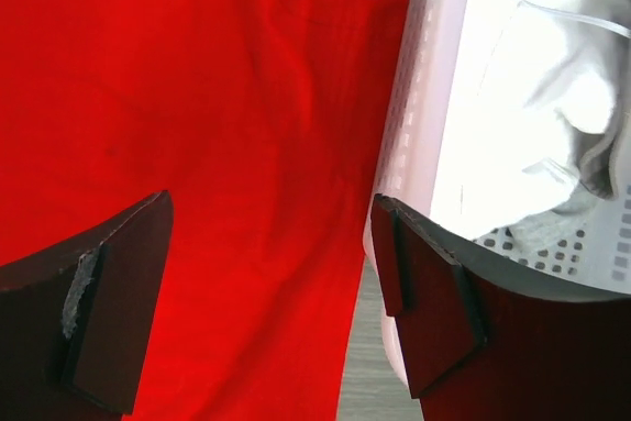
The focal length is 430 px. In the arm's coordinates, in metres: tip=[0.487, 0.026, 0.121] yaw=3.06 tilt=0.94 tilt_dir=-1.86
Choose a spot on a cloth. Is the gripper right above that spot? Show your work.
Cloth: pixel (119, 57)
Spot straight below the gripper: (226, 194)
Offset right in the picture ≈ -0.060 m
Offset up in the picture ≈ 0.074 m
Picture right, in the arm's axes = (cos(yaw), sin(yaw)) = (cos(3.06), sin(3.06)) = (-0.997, 0.082)
Picture up, in the arm's axes = (-sin(yaw), cos(yaw)) = (-0.082, -0.997)
Move = offset right × picture right + offset up × picture up = -0.060 × (-0.997, 0.082) + 0.074 × (-0.082, -0.997) = (0.054, -0.079) m
New position = tip + move = (0.487, 0.026) + (0.054, -0.079) = (0.541, -0.053) m
Distance to move = √(0.054² + (-0.079)²) = 0.096 m
Lined up (within 0.02 m)? 0.096 ≥ 0.02, so no
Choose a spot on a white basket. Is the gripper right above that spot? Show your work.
White basket: pixel (593, 256)
Spot straight below the gripper: (226, 194)
Offset right in the picture ≈ 0.273 m
Offset up in the picture ≈ -0.049 m
Picture right, in the arm's axes = (cos(yaw), sin(yaw)) = (cos(3.06), sin(3.06)) = (-0.997, 0.082)
Picture up, in the arm's axes = (-sin(yaw), cos(yaw)) = (-0.082, -0.997)
Move = offset right × picture right + offset up × picture up = 0.273 × (-0.997, 0.082) + (-0.049) × (-0.082, -0.997) = (-0.268, 0.071) m
New position = tip + move = (0.487, 0.026) + (-0.268, 0.071) = (0.219, 0.097) m
Distance to move = √((-0.268)² + 0.071²) = 0.277 m
Lined up (within 0.02 m)? 0.277 ≥ 0.02, so no
